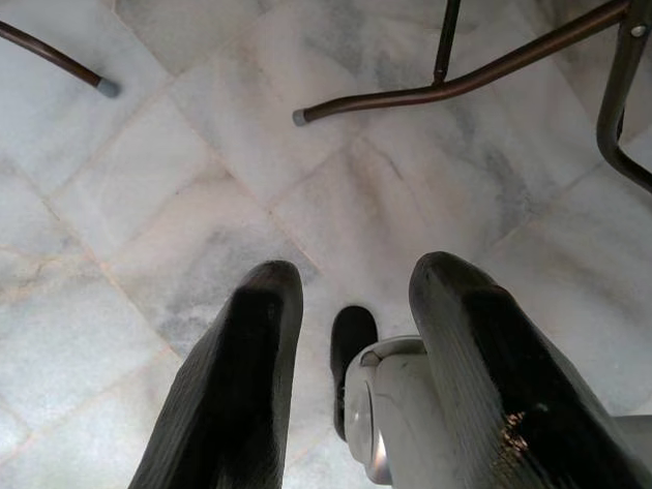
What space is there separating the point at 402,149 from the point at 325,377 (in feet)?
1.313

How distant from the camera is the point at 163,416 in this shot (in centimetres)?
6.5

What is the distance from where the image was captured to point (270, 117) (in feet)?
2.362

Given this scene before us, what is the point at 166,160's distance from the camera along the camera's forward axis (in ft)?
2.306

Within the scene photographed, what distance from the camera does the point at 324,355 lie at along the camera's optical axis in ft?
2.173

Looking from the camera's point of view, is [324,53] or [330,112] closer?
[330,112]

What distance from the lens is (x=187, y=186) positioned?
697 millimetres

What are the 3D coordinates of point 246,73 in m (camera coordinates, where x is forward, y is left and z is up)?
(0.732, 0.140, 0.301)

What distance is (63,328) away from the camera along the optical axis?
662mm

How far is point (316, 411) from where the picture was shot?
64.8 cm

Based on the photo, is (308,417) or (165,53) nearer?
(308,417)

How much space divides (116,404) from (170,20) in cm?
66.3

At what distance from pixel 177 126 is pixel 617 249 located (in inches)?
30.50

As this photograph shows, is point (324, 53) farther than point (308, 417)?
Yes

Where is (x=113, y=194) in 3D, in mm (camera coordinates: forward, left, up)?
(692, 354, 83)

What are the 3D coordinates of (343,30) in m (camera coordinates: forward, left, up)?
(0.750, -0.030, 0.387)

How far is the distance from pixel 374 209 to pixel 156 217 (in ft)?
1.179

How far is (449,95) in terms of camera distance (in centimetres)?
54.9

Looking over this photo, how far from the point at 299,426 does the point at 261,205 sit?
1.167ft

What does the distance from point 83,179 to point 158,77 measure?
0.718 feet

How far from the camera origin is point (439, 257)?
0.096 m
